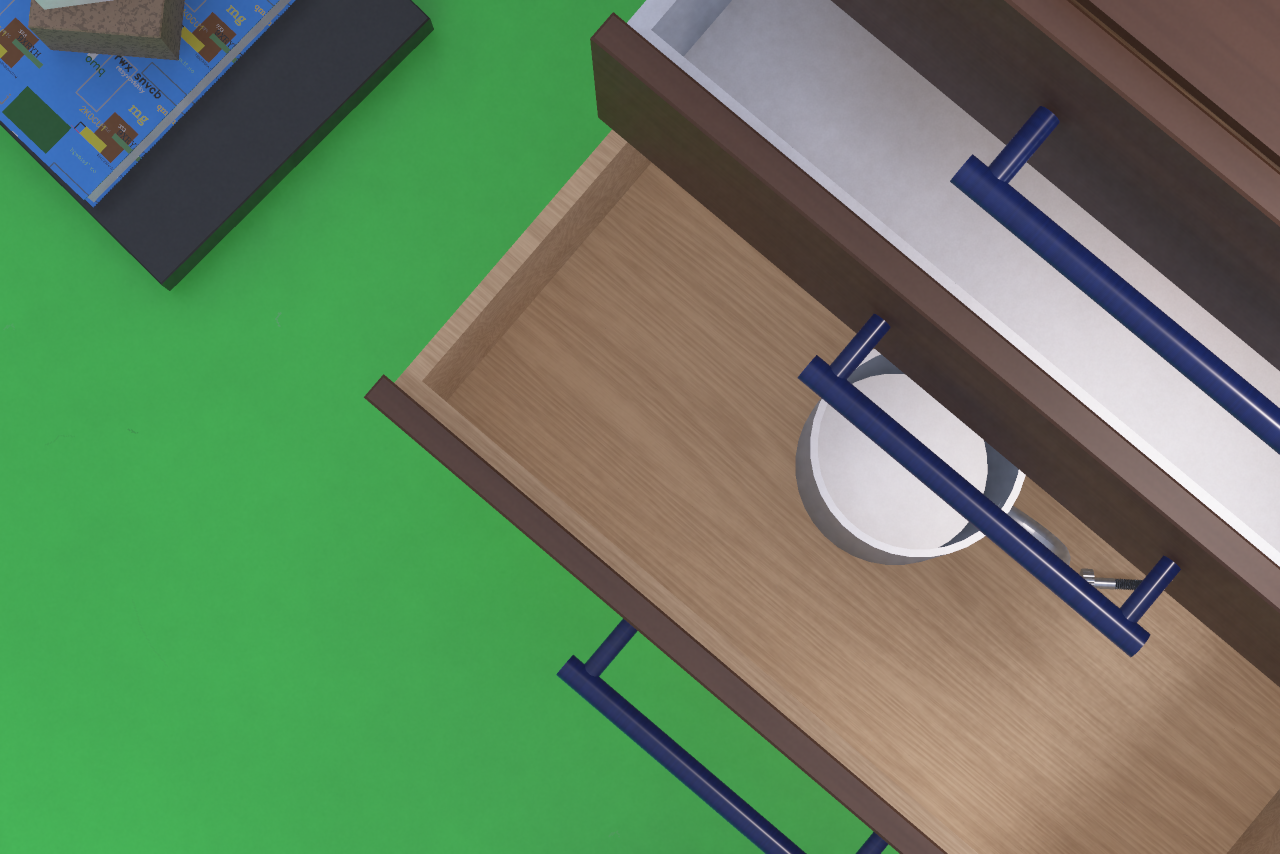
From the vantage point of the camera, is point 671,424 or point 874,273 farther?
point 671,424

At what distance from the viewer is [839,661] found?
3.518ft

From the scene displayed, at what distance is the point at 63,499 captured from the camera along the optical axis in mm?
1229

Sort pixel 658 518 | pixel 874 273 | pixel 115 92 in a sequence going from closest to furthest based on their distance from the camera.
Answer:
pixel 874 273 → pixel 658 518 → pixel 115 92

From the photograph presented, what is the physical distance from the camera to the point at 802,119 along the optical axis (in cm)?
95.3

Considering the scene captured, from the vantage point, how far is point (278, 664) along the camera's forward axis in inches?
48.08

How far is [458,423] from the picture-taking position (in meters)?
0.980

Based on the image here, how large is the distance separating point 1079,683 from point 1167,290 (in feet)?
0.677

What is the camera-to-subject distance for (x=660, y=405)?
108.2 cm

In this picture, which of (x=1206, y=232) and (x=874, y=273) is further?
(x=874, y=273)

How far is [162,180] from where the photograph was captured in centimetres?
121.8

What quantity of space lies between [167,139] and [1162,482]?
0.597m

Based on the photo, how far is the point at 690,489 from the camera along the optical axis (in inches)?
42.48

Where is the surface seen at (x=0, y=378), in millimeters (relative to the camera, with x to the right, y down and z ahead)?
(-321, -24, 1234)

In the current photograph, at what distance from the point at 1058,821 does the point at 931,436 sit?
0.576 feet

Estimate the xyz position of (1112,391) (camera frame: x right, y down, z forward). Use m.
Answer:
(0.181, -0.014, 0.943)

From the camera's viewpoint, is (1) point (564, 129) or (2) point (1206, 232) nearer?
(2) point (1206, 232)

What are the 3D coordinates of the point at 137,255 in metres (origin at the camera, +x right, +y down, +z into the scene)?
(-0.248, -0.085, 1.215)

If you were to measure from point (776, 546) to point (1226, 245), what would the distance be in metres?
0.378

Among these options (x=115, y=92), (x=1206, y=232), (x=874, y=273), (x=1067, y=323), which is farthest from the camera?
(x=115, y=92)

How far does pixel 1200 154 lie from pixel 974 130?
27.2 centimetres

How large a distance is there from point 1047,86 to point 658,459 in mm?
388

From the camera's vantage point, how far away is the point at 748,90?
3.130 ft
